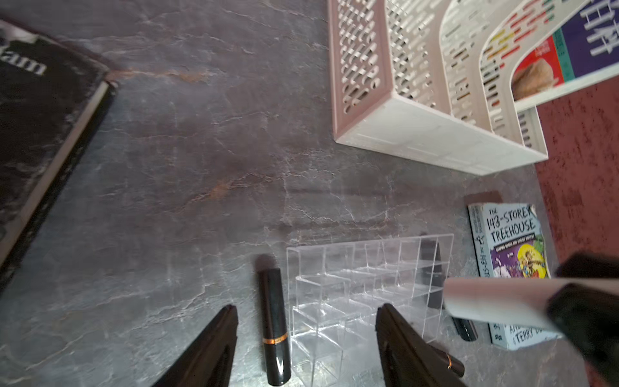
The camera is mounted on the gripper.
How far is the black lipstick located at (272, 322) from me, looking through this camera?
~171 millimeters
Give me the direct distance from the black lipstick located at (272, 322) to the spot at pixel (402, 374).
~121 millimeters
I need to know which of the spot at pixel (504, 172) and the spot at pixel (259, 52) is farther from the camera.
The spot at pixel (504, 172)
What distance is the spot at pixel (361, 278) from the camera at?
~236 millimeters
Estimate the distance from the camera to the spot at pixel (499, 313).
~95 millimeters
Is the spot at pixel (402, 374) located more distant from the camera compared to the spot at pixel (164, 81)?
No
The spot at pixel (113, 32) — depth?
~174 millimeters
